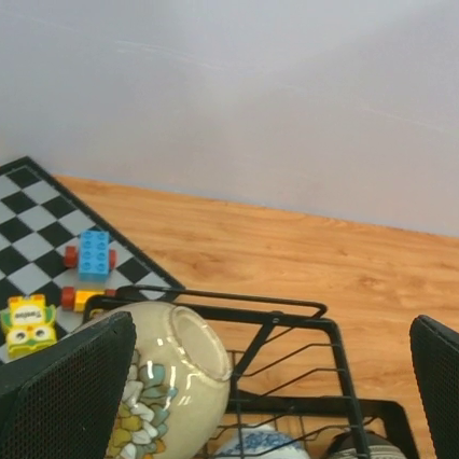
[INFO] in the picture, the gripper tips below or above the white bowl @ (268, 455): above
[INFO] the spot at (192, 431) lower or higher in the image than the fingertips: lower
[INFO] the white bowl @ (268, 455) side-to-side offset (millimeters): left: 4
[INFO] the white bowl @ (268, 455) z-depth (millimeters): 439
